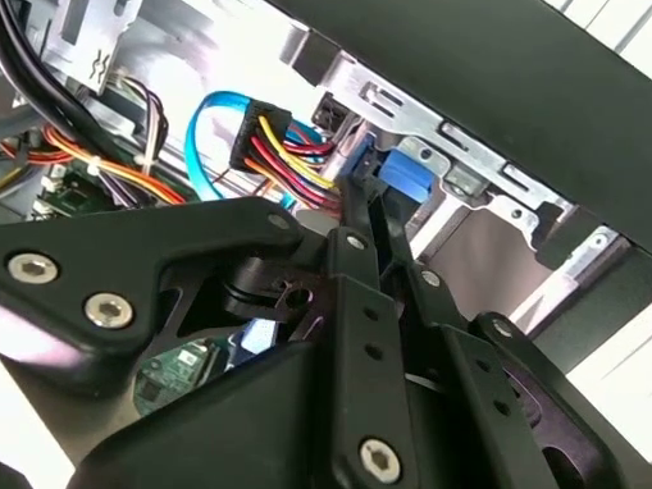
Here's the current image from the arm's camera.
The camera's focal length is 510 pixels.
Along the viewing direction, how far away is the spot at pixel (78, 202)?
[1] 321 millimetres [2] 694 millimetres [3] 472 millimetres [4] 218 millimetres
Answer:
1
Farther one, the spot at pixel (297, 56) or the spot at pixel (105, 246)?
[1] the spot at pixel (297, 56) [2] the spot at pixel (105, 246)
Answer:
1
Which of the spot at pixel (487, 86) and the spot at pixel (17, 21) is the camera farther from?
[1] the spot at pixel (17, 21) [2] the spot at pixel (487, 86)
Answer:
1
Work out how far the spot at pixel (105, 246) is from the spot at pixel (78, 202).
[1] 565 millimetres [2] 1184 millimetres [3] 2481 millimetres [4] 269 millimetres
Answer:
4
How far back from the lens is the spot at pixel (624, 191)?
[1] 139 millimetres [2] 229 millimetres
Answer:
1
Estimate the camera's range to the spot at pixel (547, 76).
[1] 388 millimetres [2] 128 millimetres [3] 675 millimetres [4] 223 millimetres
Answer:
2
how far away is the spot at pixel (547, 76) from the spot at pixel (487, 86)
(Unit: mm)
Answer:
15 millimetres
